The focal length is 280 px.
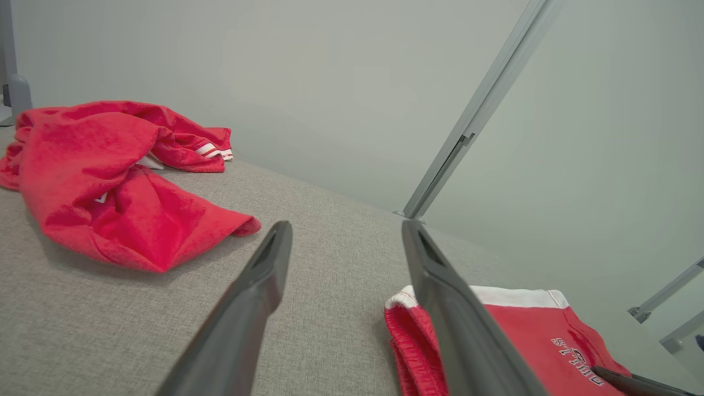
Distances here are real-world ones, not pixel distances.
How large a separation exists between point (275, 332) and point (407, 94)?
54.7cm

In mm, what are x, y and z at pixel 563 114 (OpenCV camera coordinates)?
(489, -194, 630)

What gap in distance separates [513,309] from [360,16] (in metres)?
0.547

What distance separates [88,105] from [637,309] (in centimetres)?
152.0

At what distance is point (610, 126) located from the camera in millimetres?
640

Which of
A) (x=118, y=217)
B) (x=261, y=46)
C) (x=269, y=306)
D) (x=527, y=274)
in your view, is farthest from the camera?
(x=261, y=46)

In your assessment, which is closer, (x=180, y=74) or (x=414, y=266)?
(x=414, y=266)

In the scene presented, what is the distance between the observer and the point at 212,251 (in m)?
0.225

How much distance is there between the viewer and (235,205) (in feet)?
0.947

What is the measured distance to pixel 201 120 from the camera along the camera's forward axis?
0.617m

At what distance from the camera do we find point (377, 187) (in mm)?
720

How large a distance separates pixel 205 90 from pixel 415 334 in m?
0.620

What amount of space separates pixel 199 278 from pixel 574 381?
0.332 meters

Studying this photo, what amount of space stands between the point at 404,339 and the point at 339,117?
0.514m

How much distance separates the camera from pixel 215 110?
1.988 ft

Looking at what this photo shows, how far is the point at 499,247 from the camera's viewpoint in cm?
83.1

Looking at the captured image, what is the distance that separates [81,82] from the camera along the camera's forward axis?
0.566m

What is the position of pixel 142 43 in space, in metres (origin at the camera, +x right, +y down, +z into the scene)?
(-0.424, -0.311, 0.533)

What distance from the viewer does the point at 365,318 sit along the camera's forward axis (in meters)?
0.230

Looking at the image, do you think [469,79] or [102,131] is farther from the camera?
[469,79]

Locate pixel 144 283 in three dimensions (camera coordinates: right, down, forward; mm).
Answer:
(-138, 57, 183)

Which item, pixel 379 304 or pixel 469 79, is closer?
pixel 379 304

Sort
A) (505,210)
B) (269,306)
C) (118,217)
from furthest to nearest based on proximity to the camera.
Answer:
(505,210)
(118,217)
(269,306)
